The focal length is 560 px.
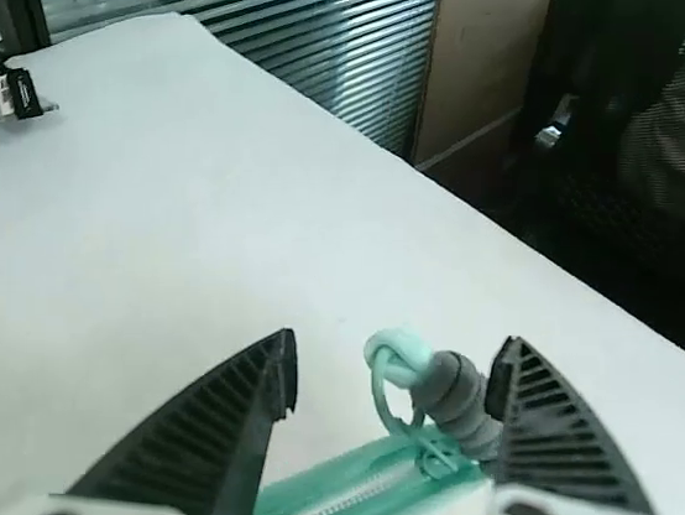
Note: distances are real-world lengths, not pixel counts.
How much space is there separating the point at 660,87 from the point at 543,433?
940 mm

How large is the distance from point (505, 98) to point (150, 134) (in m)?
1.10

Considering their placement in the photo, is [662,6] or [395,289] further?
[662,6]

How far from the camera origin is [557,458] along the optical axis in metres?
0.09

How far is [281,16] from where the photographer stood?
0.89m

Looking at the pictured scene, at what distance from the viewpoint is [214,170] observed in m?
0.53

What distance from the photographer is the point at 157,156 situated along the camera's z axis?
53.1 centimetres

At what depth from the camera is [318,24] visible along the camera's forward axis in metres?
0.95

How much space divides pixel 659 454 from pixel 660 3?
488 mm

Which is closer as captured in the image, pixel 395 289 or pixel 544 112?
pixel 395 289

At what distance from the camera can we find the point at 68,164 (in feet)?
1.66

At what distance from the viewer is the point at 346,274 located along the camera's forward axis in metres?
0.47

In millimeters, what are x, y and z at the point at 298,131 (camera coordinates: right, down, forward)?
(-46, -133, 589)

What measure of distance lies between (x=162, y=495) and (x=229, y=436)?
0.02 metres

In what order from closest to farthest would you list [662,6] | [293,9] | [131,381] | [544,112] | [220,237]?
[131,381], [220,237], [662,6], [293,9], [544,112]

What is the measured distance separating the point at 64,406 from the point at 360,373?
0.645 feet

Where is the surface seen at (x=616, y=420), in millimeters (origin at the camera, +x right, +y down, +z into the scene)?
(199, 118, 409)

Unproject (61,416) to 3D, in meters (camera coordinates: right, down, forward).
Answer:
(-0.177, 0.100, 0.350)

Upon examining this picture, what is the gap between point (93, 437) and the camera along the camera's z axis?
13.57 inches

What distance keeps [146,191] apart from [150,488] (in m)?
0.45

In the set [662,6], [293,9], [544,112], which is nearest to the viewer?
[662,6]

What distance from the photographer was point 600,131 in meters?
0.79

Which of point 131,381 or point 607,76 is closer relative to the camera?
point 131,381
